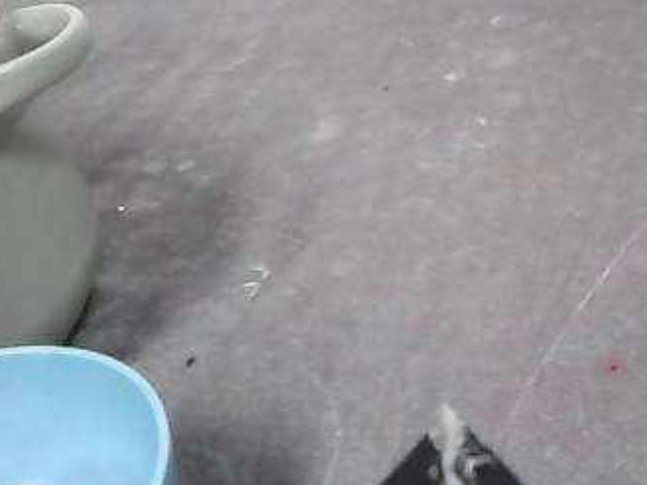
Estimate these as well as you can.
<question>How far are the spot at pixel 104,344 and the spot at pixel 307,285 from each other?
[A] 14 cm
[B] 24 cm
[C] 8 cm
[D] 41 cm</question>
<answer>C</answer>
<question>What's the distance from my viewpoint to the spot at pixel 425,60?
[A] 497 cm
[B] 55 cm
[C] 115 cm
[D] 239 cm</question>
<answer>B</answer>
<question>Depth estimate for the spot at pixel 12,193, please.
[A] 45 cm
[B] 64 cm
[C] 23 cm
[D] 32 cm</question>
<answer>D</answer>
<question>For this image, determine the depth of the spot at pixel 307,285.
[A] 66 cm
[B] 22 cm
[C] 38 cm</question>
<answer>C</answer>
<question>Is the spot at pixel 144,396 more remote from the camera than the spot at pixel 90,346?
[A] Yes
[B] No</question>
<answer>B</answer>
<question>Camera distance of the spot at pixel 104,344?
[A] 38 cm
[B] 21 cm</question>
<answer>A</answer>
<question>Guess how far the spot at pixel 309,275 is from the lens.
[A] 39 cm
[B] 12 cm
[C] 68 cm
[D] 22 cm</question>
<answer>A</answer>
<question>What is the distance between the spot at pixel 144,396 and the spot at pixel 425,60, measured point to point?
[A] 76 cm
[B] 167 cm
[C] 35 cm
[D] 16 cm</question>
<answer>C</answer>
